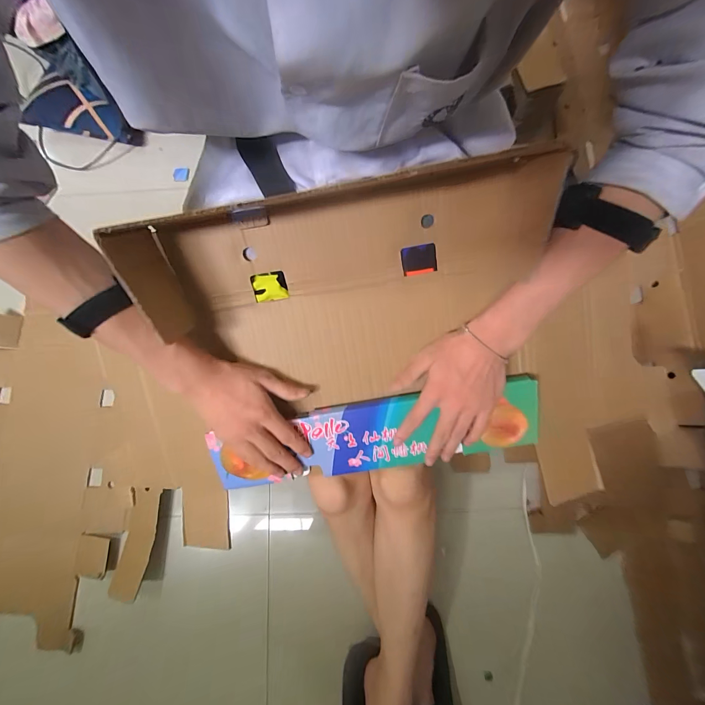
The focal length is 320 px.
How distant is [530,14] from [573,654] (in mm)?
966

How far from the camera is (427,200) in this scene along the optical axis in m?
0.330

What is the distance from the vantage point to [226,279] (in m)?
0.362

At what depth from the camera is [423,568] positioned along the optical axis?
439 mm

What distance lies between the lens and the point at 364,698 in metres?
0.519

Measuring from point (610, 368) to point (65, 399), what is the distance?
3.374 ft

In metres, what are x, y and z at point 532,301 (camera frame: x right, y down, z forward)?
(0.171, -0.048, 0.304)

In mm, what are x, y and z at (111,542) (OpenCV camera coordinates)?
(-489, 384, 649)

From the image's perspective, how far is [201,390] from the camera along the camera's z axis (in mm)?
348

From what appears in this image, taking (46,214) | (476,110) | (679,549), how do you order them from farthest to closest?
1. (679,549)
2. (476,110)
3. (46,214)

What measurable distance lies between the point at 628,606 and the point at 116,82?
1.029 m

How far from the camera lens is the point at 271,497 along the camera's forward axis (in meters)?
0.669

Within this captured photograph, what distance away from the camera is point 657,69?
20.5cm

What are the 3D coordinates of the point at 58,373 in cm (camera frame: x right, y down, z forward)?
(-67.5, 4.9, 73.6)

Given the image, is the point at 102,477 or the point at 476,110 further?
the point at 102,477

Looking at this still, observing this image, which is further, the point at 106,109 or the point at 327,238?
the point at 106,109

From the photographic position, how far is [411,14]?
169 millimetres

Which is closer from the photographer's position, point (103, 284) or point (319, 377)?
point (103, 284)

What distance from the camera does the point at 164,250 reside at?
349mm

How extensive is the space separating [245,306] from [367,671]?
24.63 inches

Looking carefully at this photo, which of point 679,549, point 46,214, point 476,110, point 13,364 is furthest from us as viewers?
point 13,364

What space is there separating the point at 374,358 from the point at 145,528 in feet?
2.033

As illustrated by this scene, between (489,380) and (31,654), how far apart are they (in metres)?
1.017
